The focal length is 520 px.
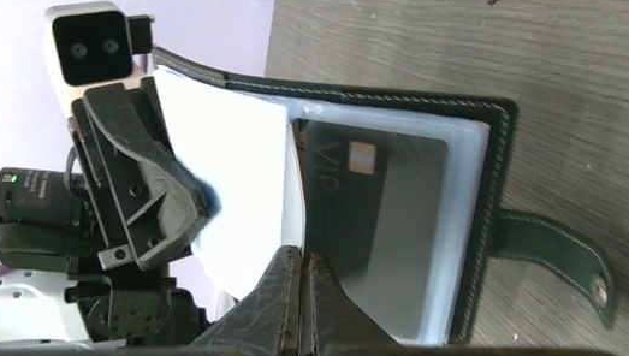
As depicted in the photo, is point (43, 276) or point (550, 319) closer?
point (550, 319)

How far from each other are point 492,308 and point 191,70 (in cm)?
16.5

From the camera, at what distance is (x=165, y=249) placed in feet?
0.807

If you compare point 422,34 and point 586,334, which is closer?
point 586,334

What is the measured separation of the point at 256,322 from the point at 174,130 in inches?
5.90

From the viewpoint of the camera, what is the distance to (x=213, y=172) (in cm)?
20.9

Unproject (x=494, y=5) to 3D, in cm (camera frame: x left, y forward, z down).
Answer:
(-8.5, 24.7, -8.1)

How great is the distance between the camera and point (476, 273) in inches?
6.00

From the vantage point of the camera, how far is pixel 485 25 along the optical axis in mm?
252

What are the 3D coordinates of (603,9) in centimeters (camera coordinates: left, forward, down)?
(-10.4, 18.9, -6.1)

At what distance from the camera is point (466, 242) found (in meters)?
0.147

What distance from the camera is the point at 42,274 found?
1.222 ft

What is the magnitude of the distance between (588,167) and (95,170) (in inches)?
9.29

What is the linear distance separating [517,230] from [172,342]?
14.12 inches

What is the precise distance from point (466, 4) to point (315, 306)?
0.219 metres

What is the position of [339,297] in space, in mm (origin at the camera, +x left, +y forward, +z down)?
(-5, 102, 24)

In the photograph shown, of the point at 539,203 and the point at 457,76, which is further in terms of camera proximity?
the point at 457,76

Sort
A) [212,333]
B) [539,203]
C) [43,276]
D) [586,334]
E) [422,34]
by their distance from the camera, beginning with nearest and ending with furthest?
[212,333] → [586,334] → [539,203] → [422,34] → [43,276]

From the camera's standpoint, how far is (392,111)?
15.0 centimetres

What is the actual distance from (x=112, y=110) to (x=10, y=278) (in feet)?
0.615

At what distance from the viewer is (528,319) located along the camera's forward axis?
8.32 inches

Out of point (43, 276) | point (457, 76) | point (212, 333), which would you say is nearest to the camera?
point (212, 333)

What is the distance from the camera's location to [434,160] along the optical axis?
14.5 centimetres
